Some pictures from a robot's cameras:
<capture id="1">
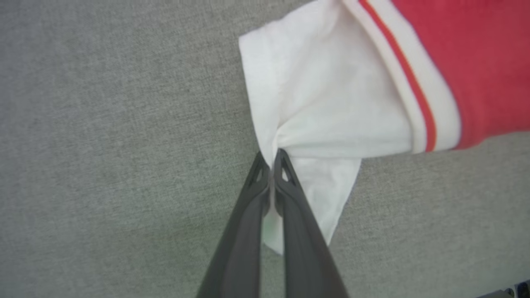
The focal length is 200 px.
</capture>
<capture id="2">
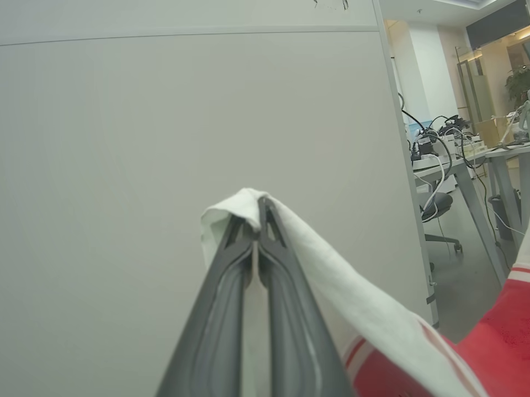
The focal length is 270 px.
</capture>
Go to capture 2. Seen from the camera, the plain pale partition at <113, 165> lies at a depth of 0.50 metres.
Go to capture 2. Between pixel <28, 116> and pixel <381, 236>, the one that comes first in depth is pixel <28, 116>.
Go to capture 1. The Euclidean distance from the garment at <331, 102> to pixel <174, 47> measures 0.09 metres.
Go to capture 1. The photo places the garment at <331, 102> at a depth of 0.11 metres.
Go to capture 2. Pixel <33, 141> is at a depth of 0.44 metres.
